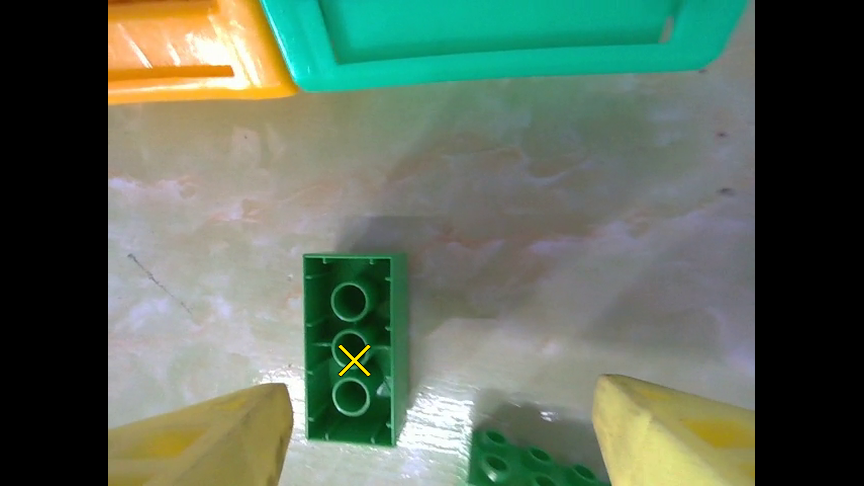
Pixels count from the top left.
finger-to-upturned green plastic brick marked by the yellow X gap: 5 centimeters
